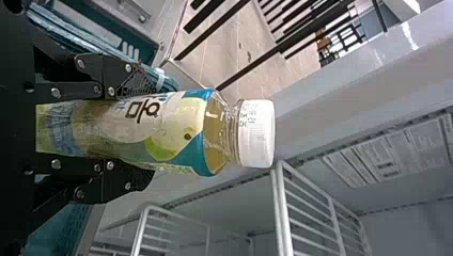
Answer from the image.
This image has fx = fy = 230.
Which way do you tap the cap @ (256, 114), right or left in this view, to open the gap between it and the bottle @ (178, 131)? Right.
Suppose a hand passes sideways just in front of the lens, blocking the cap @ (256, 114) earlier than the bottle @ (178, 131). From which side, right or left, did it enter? Right.
